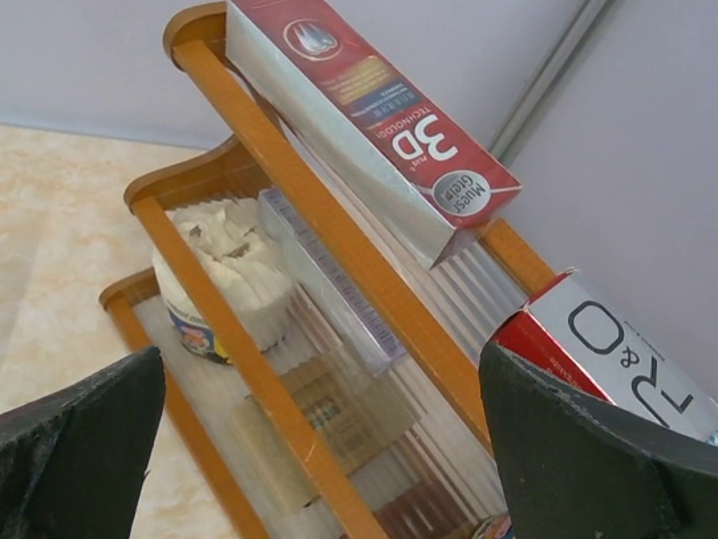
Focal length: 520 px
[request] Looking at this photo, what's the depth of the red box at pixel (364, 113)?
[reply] Approx. 11.0 inches.
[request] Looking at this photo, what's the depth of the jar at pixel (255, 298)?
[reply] Approx. 16.6 inches.
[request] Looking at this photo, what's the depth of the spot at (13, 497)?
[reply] Approx. 3.0 inches.
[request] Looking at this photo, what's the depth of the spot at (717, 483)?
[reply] Approx. 2.4 inches.
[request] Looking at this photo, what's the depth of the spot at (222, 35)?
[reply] Approx. 13.0 inches.
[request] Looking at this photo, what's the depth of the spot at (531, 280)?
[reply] Approx. 11.3 inches.
